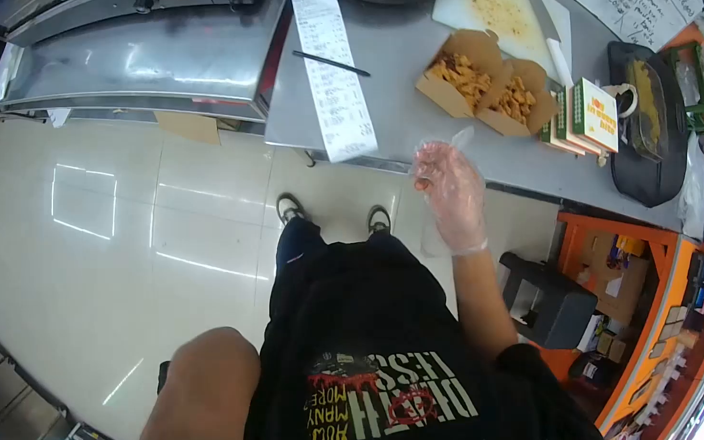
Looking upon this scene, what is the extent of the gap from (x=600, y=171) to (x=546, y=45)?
323 millimetres

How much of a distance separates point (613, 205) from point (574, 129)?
37.4cm

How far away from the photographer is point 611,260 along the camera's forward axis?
1085 millimetres

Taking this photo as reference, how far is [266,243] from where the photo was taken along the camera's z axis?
1309mm

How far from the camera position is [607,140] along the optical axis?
1.159ft

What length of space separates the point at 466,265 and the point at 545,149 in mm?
343

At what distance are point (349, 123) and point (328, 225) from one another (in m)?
0.95

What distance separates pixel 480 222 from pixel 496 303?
121mm

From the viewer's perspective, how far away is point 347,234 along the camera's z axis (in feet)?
4.63

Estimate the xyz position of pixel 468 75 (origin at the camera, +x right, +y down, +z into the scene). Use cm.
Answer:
(18.9, -23.8, 41.5)

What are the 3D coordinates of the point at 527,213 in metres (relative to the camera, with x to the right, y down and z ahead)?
(0.975, -0.032, 1.434)

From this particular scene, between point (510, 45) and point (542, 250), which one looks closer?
point (510, 45)

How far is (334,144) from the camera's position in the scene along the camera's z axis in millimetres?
448

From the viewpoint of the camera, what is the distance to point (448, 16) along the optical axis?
43.5 cm

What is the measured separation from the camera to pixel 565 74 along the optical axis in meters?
0.44

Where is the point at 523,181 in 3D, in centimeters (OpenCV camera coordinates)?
(33.0, -7.5, 49.5)

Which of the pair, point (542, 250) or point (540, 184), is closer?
point (540, 184)

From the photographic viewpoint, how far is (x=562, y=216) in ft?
4.51

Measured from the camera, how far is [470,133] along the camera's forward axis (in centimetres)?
32.9

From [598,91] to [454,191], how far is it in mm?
359
